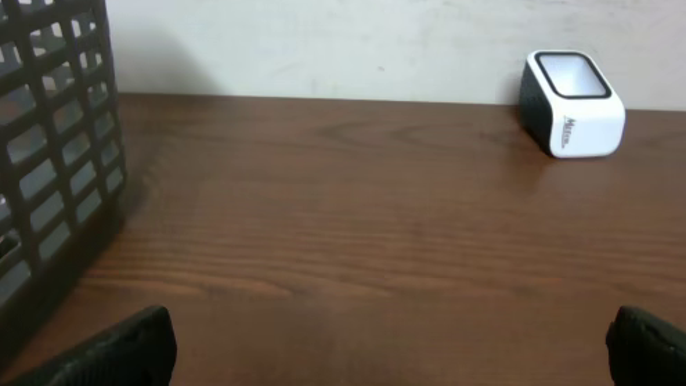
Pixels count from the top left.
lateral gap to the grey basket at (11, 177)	19.3 centimetres left
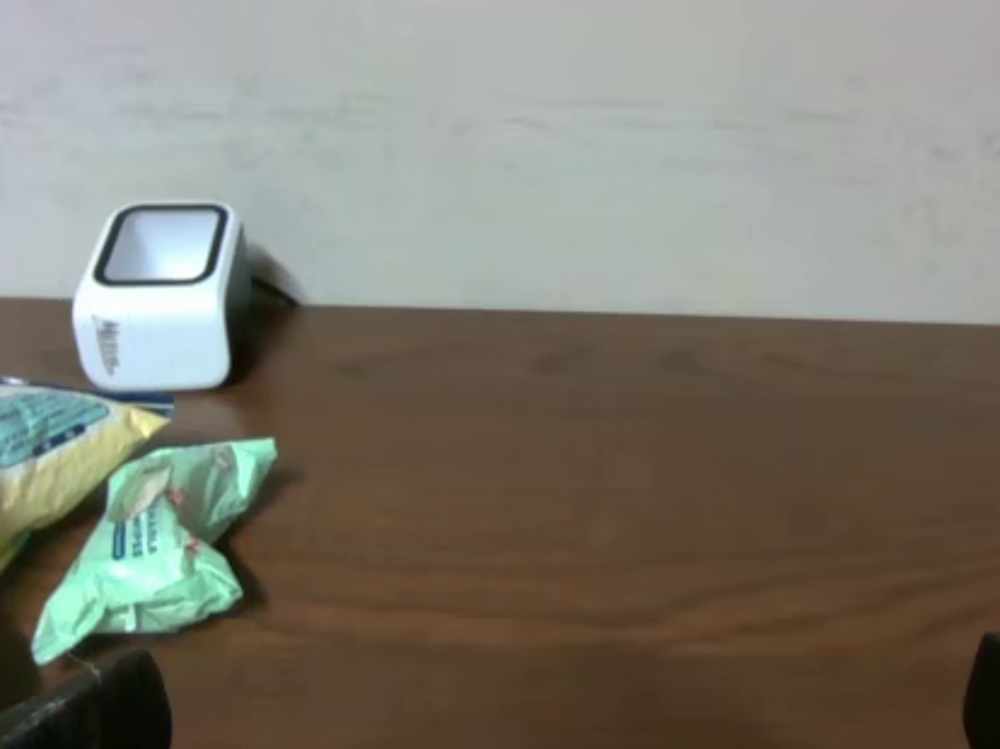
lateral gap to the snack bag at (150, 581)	15.7 centimetres left
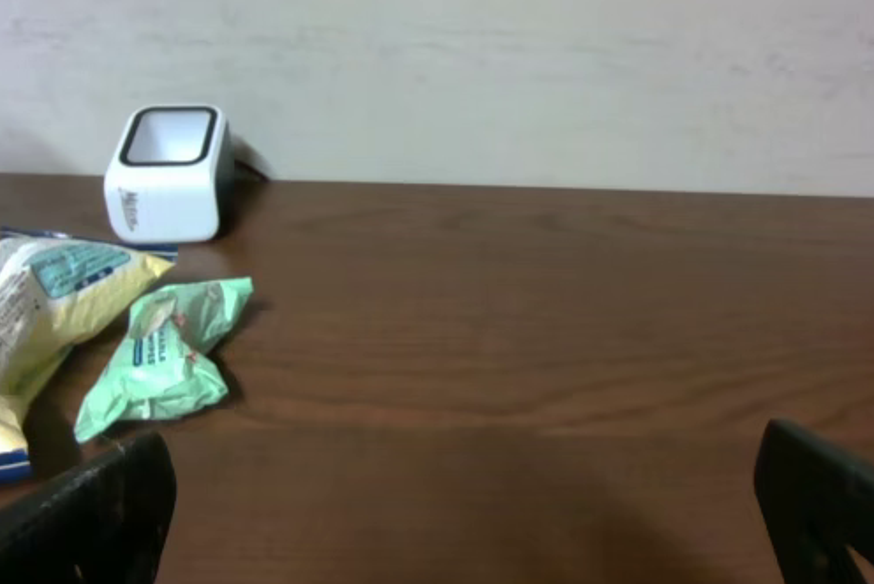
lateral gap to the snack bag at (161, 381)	15.7 centimetres left
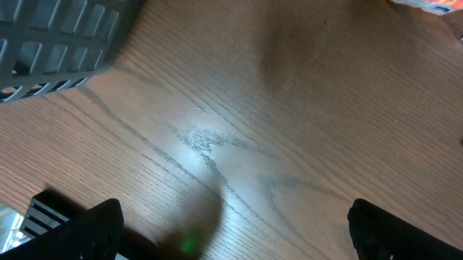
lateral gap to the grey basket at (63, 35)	11.5 centimetres left
